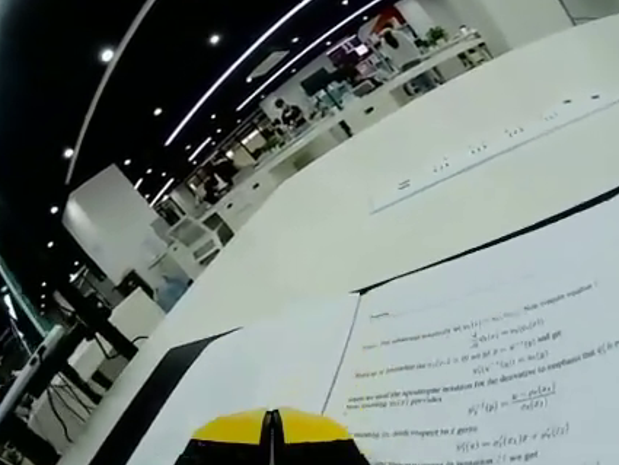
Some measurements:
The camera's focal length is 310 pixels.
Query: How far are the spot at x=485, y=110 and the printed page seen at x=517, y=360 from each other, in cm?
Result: 38.1 cm
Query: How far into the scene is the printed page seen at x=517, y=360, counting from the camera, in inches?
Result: 3.3 in
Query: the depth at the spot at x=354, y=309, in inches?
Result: 7.1 in
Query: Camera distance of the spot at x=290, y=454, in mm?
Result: 70 mm
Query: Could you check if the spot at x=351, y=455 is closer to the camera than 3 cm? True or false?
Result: False
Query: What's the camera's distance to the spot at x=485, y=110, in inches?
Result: 13.8 in
